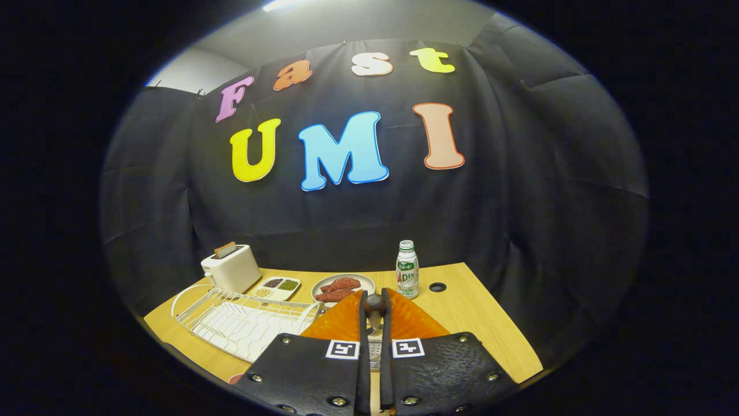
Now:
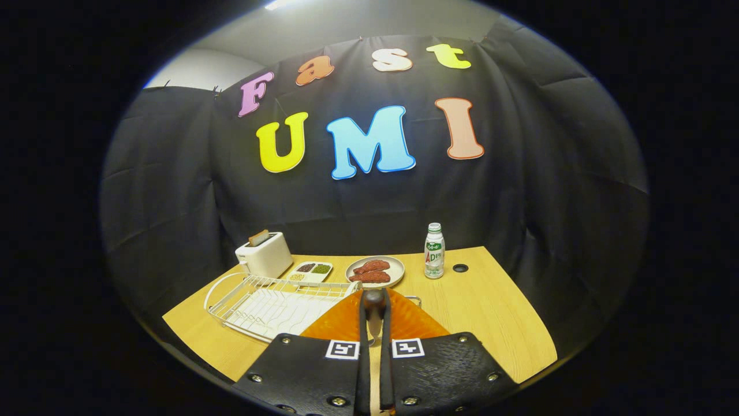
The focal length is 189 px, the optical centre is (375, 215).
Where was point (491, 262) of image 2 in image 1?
[471, 280]
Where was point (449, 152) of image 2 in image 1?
[426, 161]
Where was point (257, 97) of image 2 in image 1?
[235, 102]
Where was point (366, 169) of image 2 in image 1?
[336, 180]
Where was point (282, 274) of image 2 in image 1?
[249, 288]
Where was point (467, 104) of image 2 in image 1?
[448, 109]
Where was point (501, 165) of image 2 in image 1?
[483, 175]
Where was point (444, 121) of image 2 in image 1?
[422, 127]
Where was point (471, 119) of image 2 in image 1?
[452, 126]
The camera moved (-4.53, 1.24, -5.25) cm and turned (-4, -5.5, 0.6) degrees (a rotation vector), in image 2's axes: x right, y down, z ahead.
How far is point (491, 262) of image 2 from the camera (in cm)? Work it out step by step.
In image 1: (471, 280)
Lens distortion: too large to triangulate
Estimated depth ≈ 56.0 cm
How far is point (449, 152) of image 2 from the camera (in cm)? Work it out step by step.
In image 1: (426, 161)
Lens distortion: too large to triangulate
Estimated depth ≈ 63.6 cm
